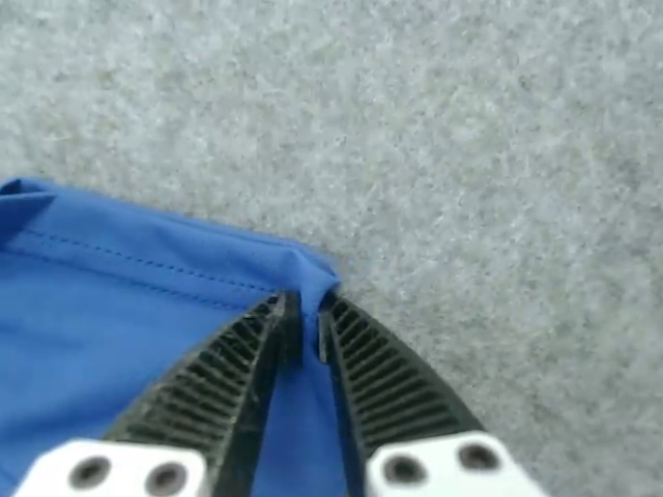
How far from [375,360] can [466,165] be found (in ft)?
0.187

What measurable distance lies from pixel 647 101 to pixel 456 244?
0.063 metres

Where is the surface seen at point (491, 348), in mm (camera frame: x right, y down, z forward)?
(43, 28, 124)

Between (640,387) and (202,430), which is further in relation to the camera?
(640,387)

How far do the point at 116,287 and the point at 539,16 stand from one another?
13.0 cm

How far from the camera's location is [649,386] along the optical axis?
124 mm

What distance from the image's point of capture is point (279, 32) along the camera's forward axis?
12.2cm

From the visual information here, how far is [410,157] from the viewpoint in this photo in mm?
123

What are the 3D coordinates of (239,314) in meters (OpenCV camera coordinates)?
(-0.022, 0.018, 0.121)

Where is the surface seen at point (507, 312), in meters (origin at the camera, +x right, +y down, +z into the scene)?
(0.048, 0.018, 0.124)

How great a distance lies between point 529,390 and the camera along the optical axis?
12.4cm

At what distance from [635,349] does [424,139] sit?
0.079 metres

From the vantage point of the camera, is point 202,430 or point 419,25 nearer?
point 202,430

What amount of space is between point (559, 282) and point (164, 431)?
101 millimetres

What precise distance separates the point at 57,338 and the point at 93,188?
0.128ft

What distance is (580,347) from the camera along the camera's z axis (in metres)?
0.124

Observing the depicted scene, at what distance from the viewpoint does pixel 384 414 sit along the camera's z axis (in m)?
0.088

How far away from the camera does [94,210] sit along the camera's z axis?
0.117 metres

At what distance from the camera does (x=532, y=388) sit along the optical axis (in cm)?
12.4

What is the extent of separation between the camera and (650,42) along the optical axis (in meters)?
0.123
